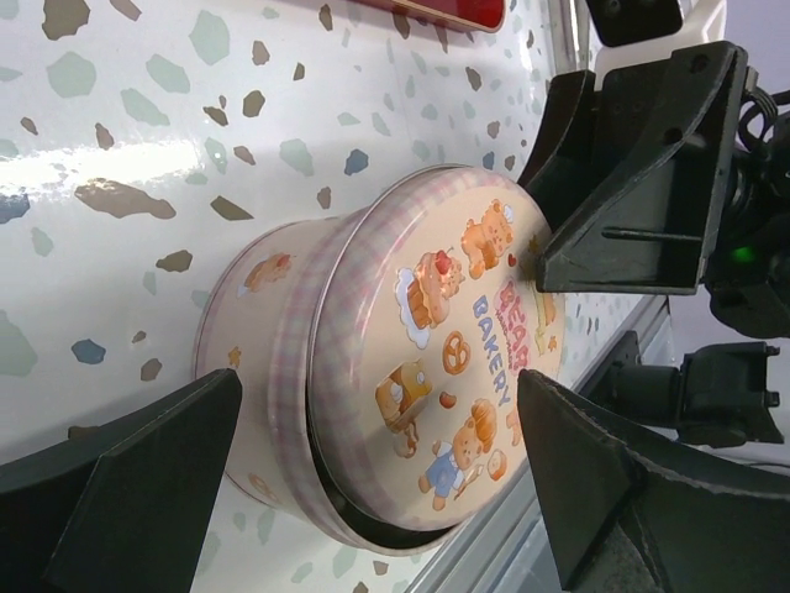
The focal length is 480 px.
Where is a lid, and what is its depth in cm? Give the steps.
Position in the image: (432, 320)
Opposite edges: (374, 514), (498, 176)
Apparent size = sqrt((498 - 374)**2 + (514 - 176)**2) = 360 px
Physical size ~ 12.3 cm
Distance from the camera = focal length * physical size / apparent size = 480 * 12.3 / 360 = 16.4 cm
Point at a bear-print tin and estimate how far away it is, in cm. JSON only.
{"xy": [377, 330], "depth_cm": 13.8}
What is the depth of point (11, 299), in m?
0.139
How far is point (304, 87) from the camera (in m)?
0.222
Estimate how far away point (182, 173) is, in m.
0.178
